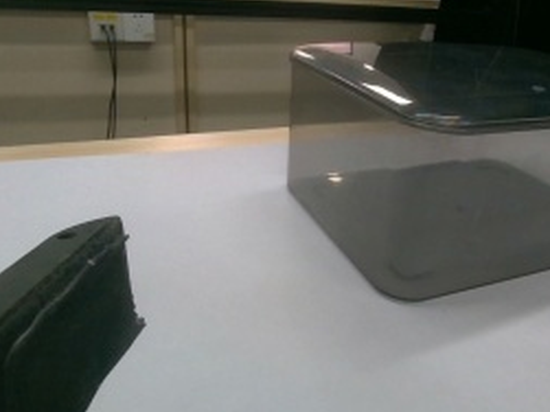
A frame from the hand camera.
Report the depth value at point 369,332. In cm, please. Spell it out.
twenty-three centimetres
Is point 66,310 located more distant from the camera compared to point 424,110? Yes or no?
no
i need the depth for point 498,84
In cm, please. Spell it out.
twenty-five centimetres
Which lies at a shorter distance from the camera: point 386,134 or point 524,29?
point 386,134
